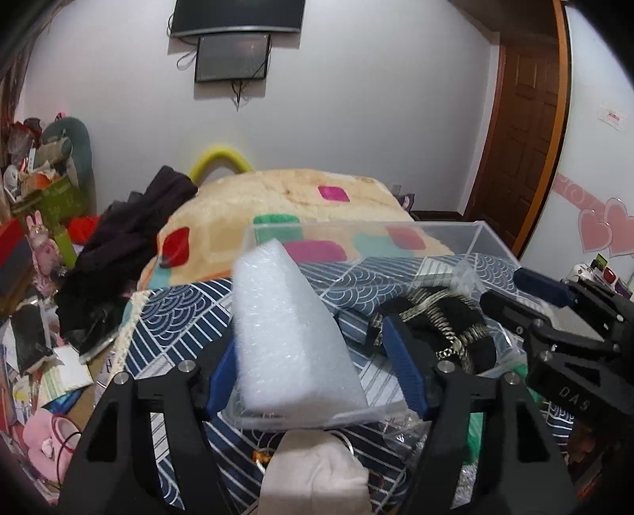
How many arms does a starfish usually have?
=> Five
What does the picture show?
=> Black gripper arms in a cluttered bedroom, with a clear plastic bin, a bubble-wrapped item and various fabrics on a bed.
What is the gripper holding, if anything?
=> Nothing that can be clearly seen
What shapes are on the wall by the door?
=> Pink hearts
Can you estimate how far the white foam block located at (289, 333) is from the surface at (405, 197) in mm? Just the number.
=> 1699
